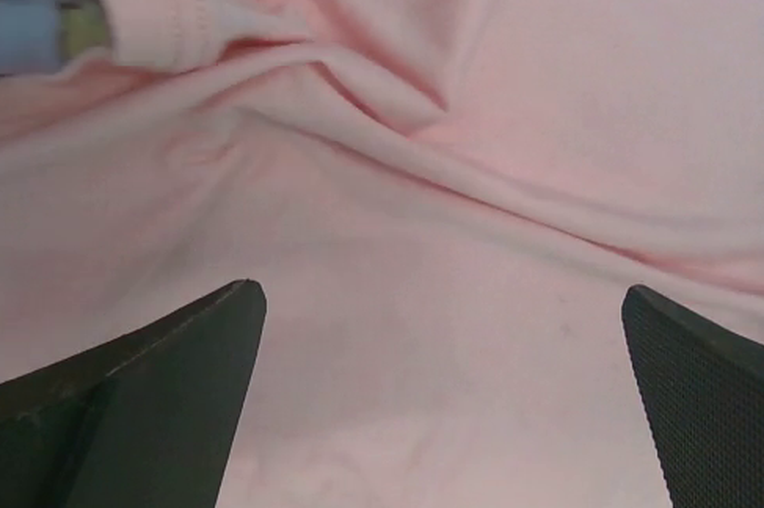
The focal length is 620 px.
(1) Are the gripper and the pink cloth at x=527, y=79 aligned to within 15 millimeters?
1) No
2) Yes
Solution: 1)
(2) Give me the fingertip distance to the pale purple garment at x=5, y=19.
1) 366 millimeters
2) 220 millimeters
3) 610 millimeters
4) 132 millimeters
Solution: 4)
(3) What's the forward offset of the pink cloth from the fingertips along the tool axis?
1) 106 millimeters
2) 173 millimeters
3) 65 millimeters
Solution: 1)
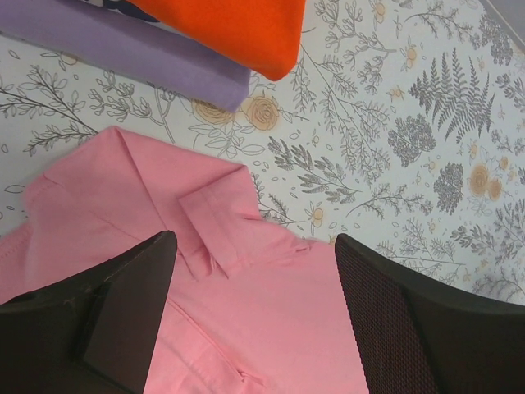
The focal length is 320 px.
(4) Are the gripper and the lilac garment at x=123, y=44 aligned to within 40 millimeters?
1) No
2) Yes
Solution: 1)
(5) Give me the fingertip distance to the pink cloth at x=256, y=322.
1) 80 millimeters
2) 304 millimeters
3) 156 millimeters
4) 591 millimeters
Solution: 3)
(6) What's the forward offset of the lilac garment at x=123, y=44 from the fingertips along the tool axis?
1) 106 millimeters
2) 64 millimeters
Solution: 1)
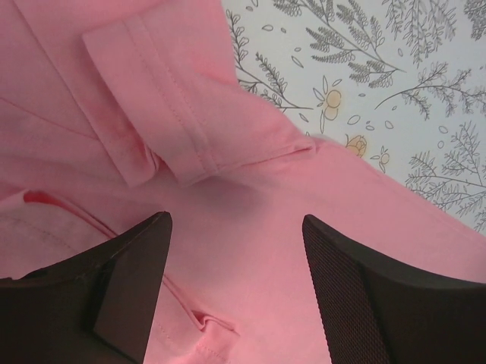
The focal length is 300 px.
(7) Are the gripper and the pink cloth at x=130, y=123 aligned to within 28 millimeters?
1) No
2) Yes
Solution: 1)
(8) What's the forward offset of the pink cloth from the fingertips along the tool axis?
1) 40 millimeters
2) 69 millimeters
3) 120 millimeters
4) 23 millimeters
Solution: 4)
